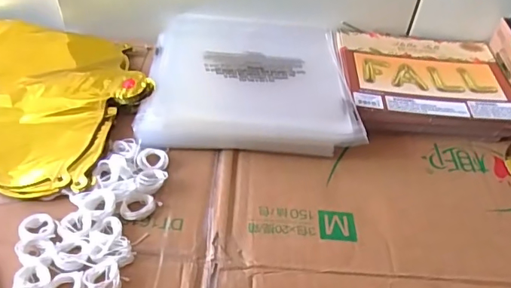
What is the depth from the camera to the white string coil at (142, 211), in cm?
42.8
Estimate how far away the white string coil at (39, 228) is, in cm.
40.3
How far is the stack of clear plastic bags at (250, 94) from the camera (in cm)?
55.7
